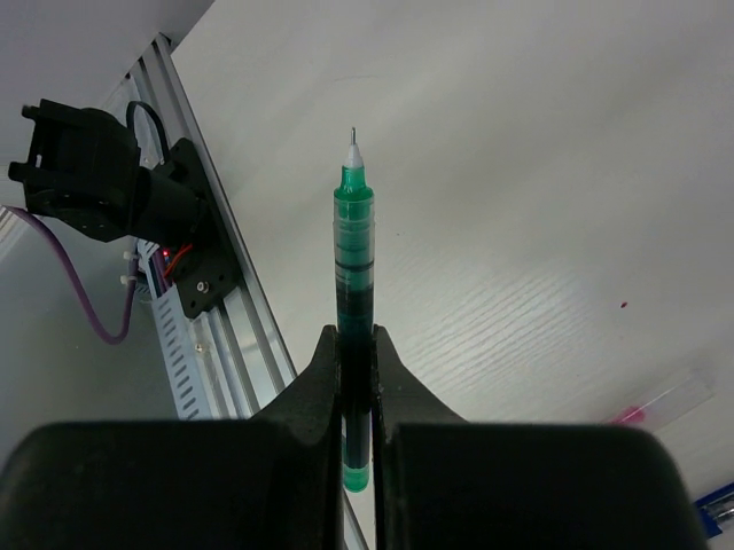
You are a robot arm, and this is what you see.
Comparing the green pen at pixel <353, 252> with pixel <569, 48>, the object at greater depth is pixel <569, 48>.
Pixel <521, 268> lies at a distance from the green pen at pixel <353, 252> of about 0.19 meters.
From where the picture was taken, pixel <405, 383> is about 0.10 meters away.
